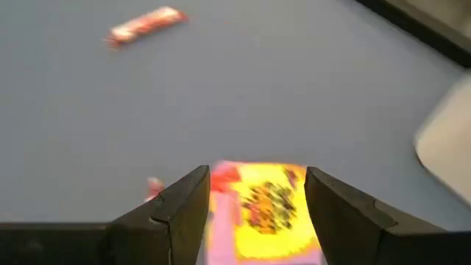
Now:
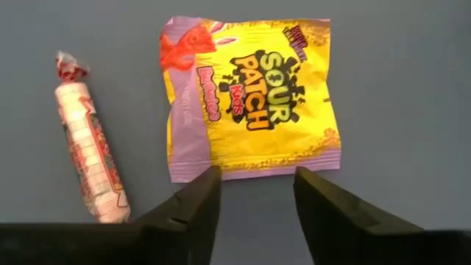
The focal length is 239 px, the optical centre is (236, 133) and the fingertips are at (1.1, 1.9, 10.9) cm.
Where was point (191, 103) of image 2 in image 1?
[226, 215]
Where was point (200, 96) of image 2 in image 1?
[231, 210]
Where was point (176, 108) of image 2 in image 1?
[217, 218]
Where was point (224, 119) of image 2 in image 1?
[245, 225]
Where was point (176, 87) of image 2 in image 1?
[217, 204]
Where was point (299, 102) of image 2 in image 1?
[293, 218]
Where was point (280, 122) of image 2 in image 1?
[280, 230]
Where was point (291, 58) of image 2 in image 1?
[288, 189]
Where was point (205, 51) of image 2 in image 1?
[235, 181]
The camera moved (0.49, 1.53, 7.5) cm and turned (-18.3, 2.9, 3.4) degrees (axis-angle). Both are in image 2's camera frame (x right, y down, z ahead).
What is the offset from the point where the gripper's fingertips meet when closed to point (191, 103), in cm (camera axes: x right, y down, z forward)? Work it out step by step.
Same point in image 1: (226, 215)
Lens distortion: small
Without the rotation = (226, 215) rotated by (18.3, -2.9, -3.4) degrees = (217, 137)
Disparity in y = 137 - 103 = 34 px
Pixels from centre = 137 - 133 = 4 px
Depth = (focal length · move down - pixels from centre · move ahead) / disparity = (239 · 1.53 - 4 · 7.5) / 34 = (365.67 - 30) / 34 = 335.67 / 34 = 9.9 cm
Right of the camera = (x - centre x) · depth / focal length = (191 - 236) · 9.9 / 239 = -1.9 cm
Down from the camera = (y - centre y) · depth / focal length = (103 - 133) · 9.9 / 239 = -1.2 cm
From the fingertips = (right, down, depth) - fingertips = (-1.9, -1.2, 9.9) - (1.1, 1.9, 10.9) = (-3.0, -3.1, -1.0) cm
If I closed now, would that point be between the fingertips? no
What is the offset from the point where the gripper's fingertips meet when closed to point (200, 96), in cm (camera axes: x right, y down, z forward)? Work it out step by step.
Same point in image 1: (231, 210)
Lens distortion: small
Without the rotation = (231, 210) rotated by (18.3, -2.9, -3.4) degrees = (221, 132)
Disparity in y = 132 - 96 = 36 px
Pixels from centre = 132 - 133 = -1 px
Depth = (focal length · move down - pixels from centre · move ahead) / disparity = (239 · 1.53 - (-1) · 7.5) / 36 = (365.67 - (-7.5)) / 36 = 373.17 / 36 = 10.4 cm
Right of the camera = (x - centre x) · depth / focal length = (200 - 236) · 10.4 / 239 = -1.6 cm
Down from the camera = (y - centre y) · depth / focal length = (96 - 133) · 10.4 / 239 = -1.6 cm
From the fingertips = (right, down, depth) - fingertips = (-1.6, -1.6, 10.4) - (1.1, 1.9, 10.9) = (-2.7, -3.5, -0.5) cm
If I closed now, would that point be between the fingertips? no
